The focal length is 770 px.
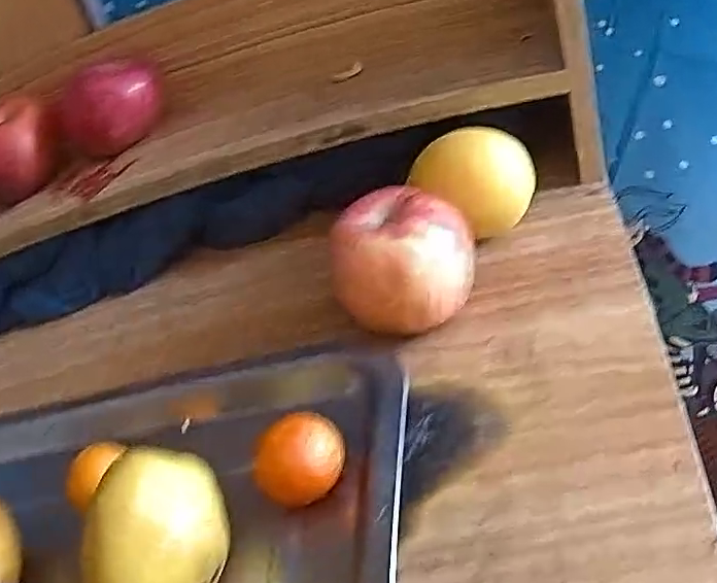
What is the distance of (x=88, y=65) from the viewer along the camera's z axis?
448 millimetres

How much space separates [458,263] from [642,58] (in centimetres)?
23.8

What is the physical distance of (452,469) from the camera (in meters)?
0.274

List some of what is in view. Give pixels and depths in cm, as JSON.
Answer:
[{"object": "red apple", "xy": [400, 259], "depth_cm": 30.9}, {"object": "steel tray", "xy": [383, 547], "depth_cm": 24.1}, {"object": "yellow apple", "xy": [476, 177], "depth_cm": 35.2}, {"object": "yellow-green pear", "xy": [158, 541], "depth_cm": 24.4}]

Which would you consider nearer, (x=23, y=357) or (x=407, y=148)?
(x=407, y=148)

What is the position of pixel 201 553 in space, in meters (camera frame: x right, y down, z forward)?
(-0.057, 0.087, 0.252)

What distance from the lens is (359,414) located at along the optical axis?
0.310 m

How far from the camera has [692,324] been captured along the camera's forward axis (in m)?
0.576

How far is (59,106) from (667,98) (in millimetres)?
384

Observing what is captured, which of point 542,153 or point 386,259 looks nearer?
point 386,259

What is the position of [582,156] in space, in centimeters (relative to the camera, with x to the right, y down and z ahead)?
(11.3, -7.3, 38.6)

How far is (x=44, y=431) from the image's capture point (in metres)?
0.370

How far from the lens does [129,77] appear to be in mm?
438

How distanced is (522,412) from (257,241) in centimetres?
22.5

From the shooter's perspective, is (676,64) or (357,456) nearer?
(357,456)

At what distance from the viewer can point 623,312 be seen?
1.017 feet

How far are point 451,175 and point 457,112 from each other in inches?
1.71

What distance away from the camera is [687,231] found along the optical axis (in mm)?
522
